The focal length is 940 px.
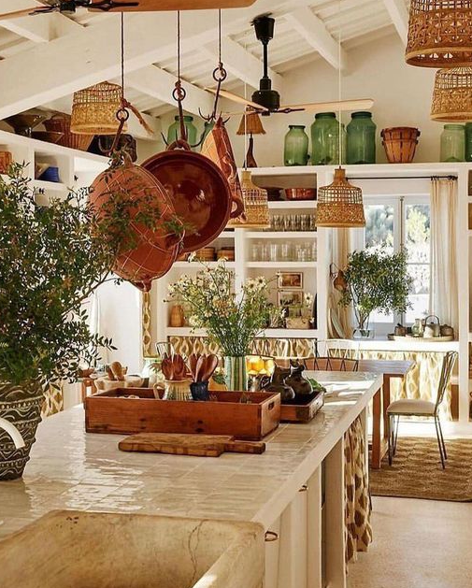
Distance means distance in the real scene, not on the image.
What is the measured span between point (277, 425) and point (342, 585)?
1.15 m

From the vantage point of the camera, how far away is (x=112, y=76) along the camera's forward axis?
6.46 meters

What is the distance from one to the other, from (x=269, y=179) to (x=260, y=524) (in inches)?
317

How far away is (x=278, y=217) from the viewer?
32.5 ft

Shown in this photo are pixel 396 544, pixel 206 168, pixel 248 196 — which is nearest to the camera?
pixel 206 168

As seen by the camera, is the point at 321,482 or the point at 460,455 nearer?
the point at 321,482

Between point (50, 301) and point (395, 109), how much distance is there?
7.67 meters

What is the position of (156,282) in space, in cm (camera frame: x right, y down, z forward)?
(-86, -12, 1024)

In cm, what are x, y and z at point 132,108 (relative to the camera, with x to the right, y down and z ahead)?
(-42, -75, 380)

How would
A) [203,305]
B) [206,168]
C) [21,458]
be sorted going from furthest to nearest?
[203,305] > [206,168] > [21,458]

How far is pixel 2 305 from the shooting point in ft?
9.09

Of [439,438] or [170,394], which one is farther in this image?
[439,438]

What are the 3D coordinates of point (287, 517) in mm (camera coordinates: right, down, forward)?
(184, 799, 3399)

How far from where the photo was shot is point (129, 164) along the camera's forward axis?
3.21 metres

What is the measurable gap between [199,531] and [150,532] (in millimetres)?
139

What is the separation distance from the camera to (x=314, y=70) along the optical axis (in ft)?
33.2

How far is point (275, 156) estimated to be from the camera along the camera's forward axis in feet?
33.9

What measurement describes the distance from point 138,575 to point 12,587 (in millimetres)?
353

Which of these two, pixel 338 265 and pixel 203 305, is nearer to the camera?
pixel 203 305

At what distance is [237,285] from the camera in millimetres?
9832

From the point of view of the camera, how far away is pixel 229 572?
6.95ft

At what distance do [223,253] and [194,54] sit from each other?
2.49 metres

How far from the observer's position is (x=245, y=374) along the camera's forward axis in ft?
14.7
